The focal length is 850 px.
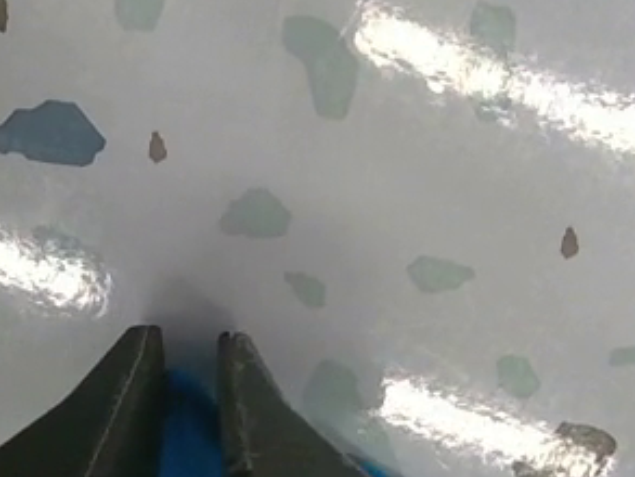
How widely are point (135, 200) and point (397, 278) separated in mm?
47

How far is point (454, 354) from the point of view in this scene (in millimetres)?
154

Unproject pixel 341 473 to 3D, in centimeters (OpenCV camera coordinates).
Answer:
(0.2, 2.4, 8.7)

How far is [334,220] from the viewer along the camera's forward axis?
0.15 meters

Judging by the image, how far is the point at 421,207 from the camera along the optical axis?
0.480 ft

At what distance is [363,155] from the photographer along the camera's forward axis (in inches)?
5.65

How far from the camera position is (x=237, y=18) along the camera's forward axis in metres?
0.14

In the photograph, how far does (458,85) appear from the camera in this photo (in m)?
0.14

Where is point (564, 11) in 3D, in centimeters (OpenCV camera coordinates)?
(4.0, -3.7, 13.9)

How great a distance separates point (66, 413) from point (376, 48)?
7.6 centimetres

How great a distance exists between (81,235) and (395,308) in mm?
57

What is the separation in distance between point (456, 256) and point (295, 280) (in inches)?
1.10

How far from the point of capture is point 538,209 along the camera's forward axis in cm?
14.8

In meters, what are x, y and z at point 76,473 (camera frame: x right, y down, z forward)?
(-0.024, 0.024, 0.084)

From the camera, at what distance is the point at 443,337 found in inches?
6.02

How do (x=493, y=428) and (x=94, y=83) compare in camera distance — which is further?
(x=493, y=428)

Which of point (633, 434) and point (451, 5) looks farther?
point (633, 434)

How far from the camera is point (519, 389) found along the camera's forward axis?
15.6 cm

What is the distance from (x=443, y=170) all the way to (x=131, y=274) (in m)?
0.06
